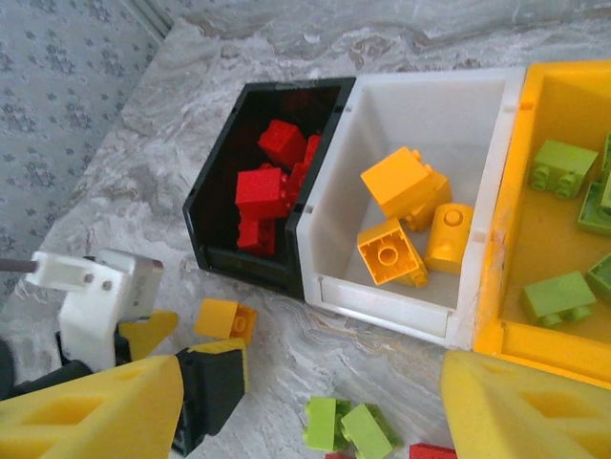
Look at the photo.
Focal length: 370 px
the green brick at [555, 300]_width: 0.024 meters
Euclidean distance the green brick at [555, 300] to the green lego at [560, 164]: 0.093 meters
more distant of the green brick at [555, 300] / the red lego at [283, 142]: The red lego
